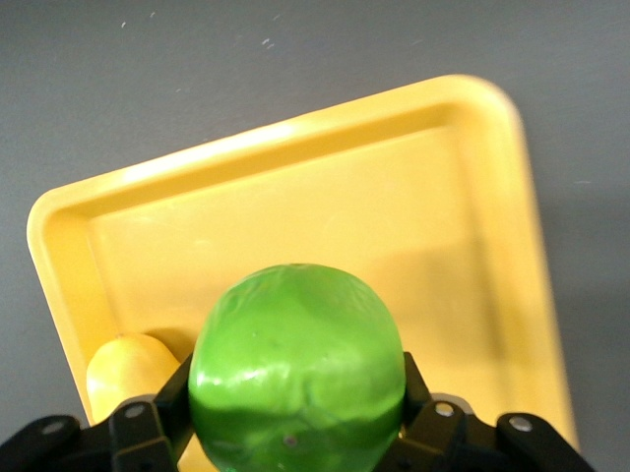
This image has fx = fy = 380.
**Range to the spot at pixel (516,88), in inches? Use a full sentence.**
The spot at pixel (516,88) appears at a camera distance of 8.9in.

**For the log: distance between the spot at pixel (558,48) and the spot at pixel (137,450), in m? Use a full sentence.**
The vector from the spot at pixel (558,48) to the spot at pixel (137,450) has a length of 0.274m.

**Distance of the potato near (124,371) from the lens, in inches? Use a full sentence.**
Along the camera's viewing axis, the potato near (124,371) is 9.6in out.

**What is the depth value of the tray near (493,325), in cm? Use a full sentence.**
Looking through the camera, the tray near (493,325) is about 24.6cm away.

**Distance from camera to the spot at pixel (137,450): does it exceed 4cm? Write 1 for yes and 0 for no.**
1

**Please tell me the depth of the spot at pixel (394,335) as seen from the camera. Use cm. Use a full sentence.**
Looking through the camera, the spot at pixel (394,335) is about 13.2cm away.

